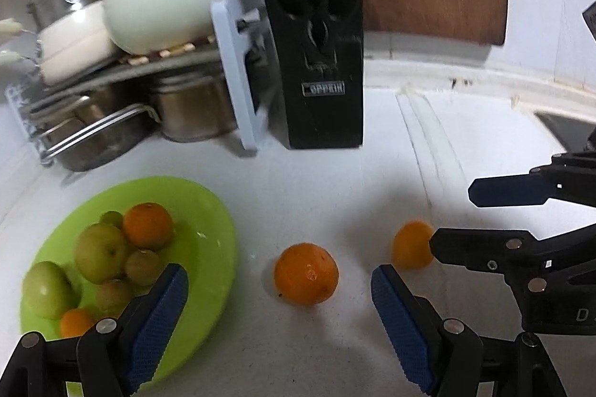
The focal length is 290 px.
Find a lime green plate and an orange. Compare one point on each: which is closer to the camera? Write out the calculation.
Lime green plate: at (204, 246), depth ≈ 21.7 cm
Orange: at (305, 270), depth ≈ 16.7 cm
Compare the depths: 16.7 < 21.7
Answer: orange
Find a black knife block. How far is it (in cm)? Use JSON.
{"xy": [312, 2], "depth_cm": 20.4}
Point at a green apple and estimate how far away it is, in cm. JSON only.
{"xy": [101, 253], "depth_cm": 18.6}
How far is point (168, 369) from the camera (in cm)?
13.9
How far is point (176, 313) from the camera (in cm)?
9.9
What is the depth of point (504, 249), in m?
0.088
